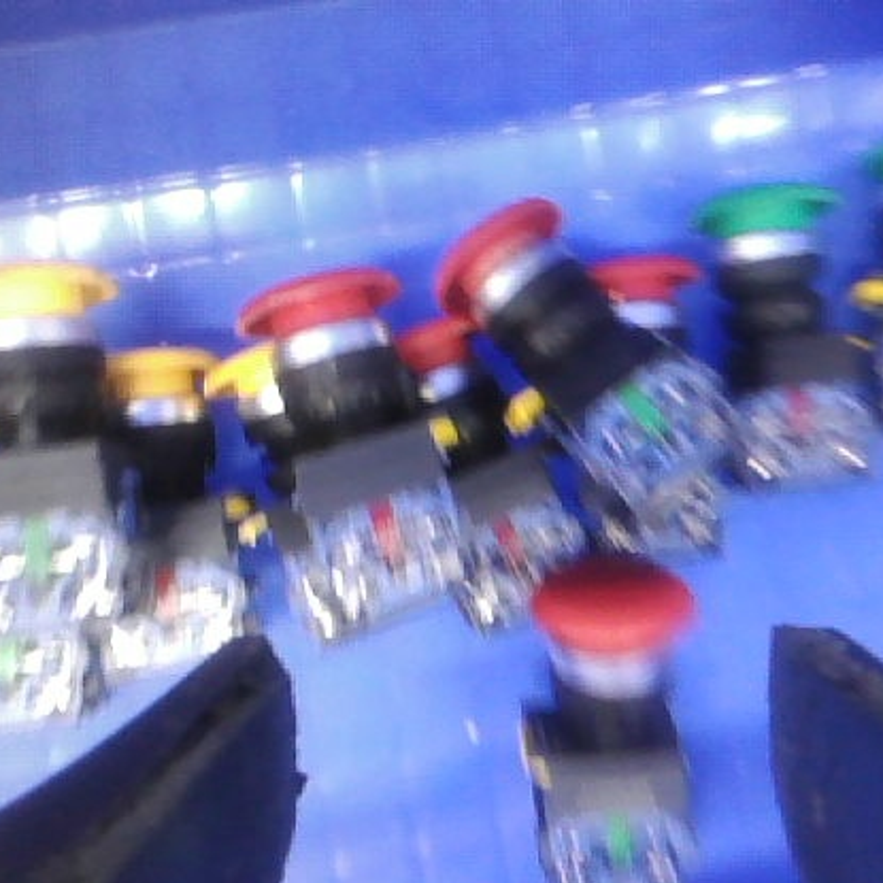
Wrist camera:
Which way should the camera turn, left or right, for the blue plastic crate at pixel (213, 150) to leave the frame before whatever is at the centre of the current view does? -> Right.
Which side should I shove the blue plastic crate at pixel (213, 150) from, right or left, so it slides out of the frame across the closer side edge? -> Right.
